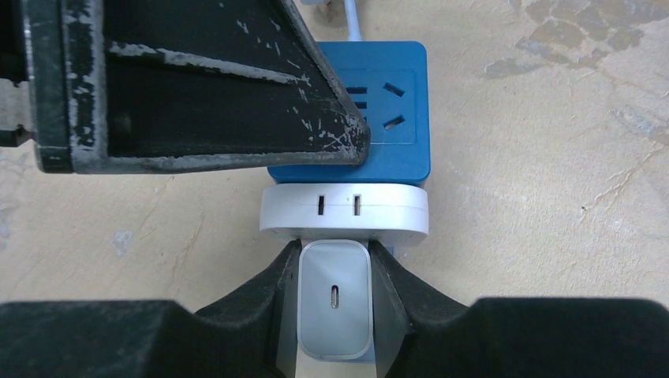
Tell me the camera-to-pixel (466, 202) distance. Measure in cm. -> 19.6 centimeters
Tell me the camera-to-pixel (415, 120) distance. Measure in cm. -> 12.7 centimeters
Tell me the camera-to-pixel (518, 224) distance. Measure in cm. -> 18.8 centimeters
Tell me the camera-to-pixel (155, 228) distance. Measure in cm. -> 22.9 centimeters
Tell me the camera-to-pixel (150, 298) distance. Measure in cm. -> 21.7 centimeters
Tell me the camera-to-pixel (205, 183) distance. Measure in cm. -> 23.1 centimeters
